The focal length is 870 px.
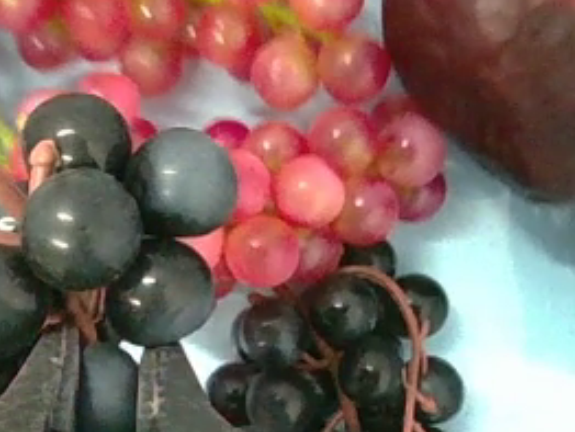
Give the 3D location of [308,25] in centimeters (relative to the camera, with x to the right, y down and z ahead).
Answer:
(0.5, -4.8, 22.4)

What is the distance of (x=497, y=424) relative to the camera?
262 millimetres

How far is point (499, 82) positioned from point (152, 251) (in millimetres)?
104

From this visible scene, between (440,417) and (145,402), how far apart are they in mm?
143

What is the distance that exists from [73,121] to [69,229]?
2.3 centimetres

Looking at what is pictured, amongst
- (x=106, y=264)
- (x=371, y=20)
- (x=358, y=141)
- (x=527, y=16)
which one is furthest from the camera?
(x=371, y=20)

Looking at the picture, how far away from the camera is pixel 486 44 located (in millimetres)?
202

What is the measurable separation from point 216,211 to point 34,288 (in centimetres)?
3.1

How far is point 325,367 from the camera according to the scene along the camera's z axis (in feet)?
0.755

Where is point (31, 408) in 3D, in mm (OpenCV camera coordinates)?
(-31, 23, 101)

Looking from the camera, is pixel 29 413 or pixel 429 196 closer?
pixel 29 413

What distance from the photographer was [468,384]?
10.32 inches

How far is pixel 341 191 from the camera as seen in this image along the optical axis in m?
0.217

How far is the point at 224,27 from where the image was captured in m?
0.230

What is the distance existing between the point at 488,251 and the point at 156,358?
15.7 centimetres

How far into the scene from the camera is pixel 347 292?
0.226 meters

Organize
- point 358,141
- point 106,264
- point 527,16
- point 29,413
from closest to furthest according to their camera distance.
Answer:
point 29,413 < point 106,264 < point 527,16 < point 358,141

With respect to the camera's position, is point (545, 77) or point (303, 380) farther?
point (303, 380)

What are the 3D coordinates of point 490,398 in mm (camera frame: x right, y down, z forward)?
(59, 54, 262)

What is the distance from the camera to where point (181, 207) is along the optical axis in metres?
0.132

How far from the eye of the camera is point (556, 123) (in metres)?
0.206

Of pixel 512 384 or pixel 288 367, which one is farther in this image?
pixel 512 384

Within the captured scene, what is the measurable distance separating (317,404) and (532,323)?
0.249 feet
